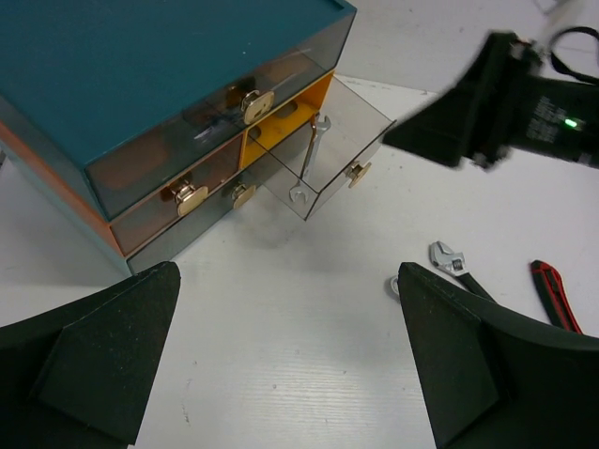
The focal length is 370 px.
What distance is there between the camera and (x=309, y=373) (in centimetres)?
42.4

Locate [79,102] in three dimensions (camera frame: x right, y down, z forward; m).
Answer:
(-0.152, -0.084, 0.253)

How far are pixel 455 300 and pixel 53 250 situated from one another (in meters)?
0.469

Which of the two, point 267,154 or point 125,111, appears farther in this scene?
point 267,154

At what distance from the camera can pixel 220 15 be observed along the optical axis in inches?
13.13

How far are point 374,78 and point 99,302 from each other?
0.706 meters

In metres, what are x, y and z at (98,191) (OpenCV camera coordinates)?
(-0.138, -0.023, 0.252)

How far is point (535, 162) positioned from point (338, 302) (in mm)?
509

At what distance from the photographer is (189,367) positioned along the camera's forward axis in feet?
1.313

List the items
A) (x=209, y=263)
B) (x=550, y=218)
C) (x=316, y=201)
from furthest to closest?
(x=550, y=218) > (x=209, y=263) > (x=316, y=201)

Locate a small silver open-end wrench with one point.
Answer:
(309, 154)

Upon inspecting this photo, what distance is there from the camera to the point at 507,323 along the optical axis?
3.23 inches

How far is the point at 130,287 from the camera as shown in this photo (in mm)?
111

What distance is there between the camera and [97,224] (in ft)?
1.039

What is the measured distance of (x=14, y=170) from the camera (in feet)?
1.538

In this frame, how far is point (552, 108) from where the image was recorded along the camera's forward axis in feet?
0.833

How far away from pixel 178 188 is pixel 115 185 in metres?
0.080

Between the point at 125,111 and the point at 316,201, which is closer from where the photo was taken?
the point at 125,111
